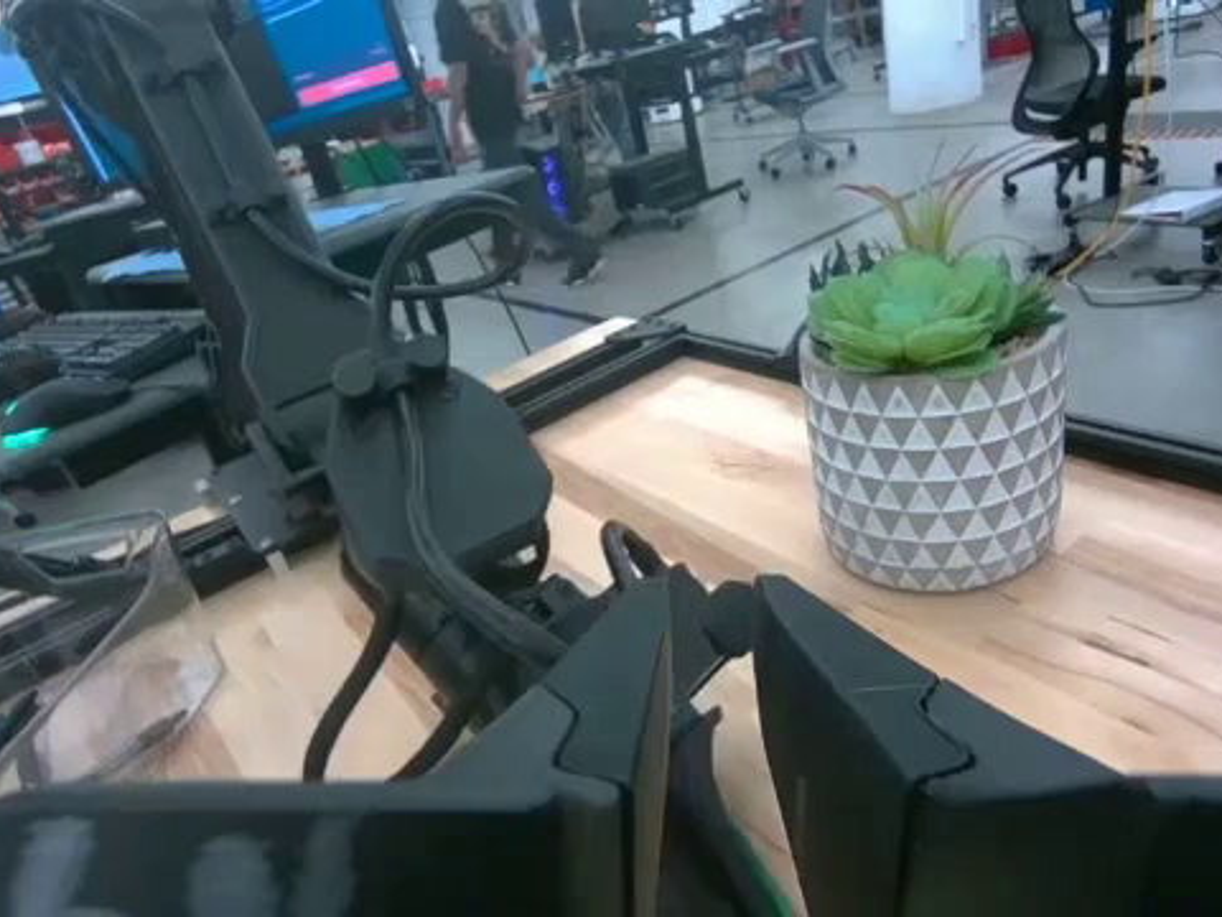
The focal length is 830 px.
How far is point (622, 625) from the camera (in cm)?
8.9
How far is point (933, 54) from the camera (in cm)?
538.0
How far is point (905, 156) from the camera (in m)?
5.002
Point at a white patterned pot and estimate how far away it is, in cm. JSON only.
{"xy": [938, 449], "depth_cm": 39.5}
